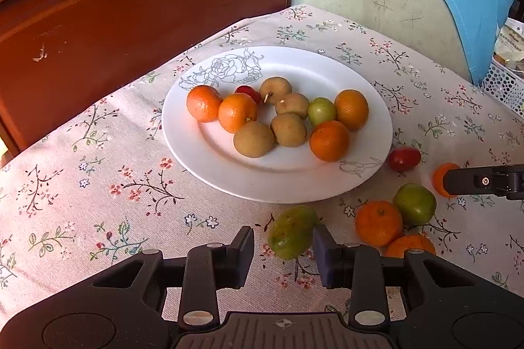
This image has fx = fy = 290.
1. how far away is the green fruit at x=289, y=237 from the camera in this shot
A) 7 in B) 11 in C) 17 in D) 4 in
A
